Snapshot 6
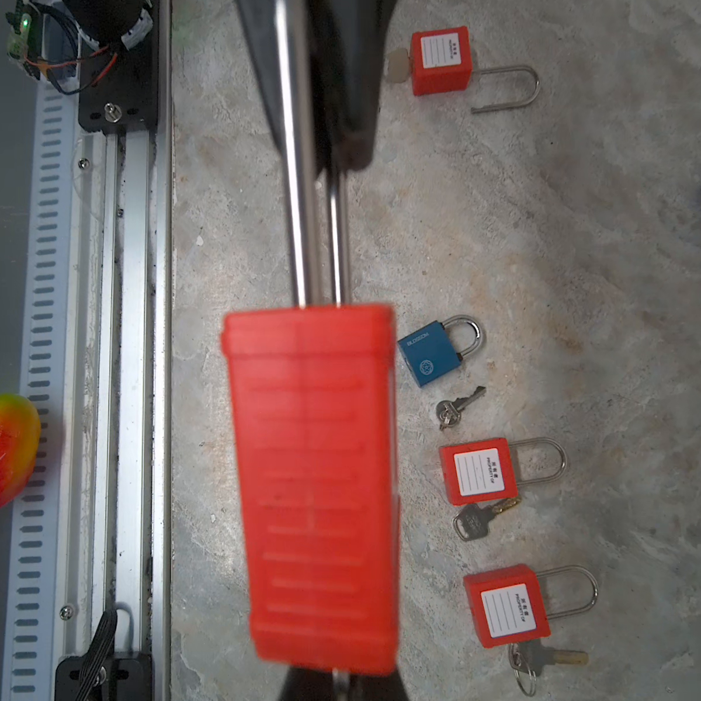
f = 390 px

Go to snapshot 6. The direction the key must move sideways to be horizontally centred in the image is left.
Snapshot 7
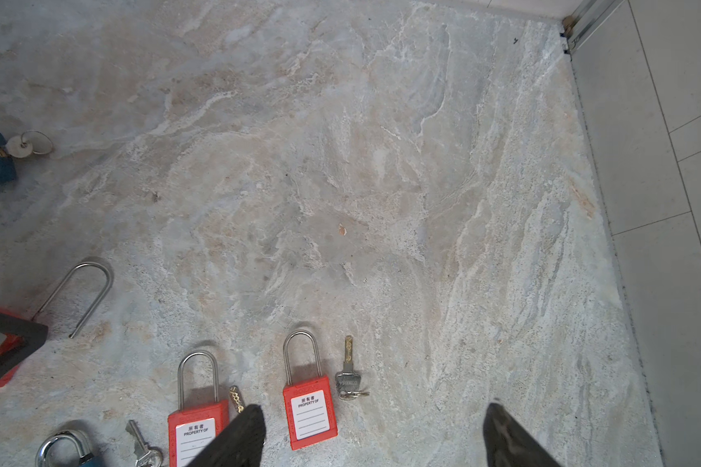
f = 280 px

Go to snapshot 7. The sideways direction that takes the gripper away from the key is right.
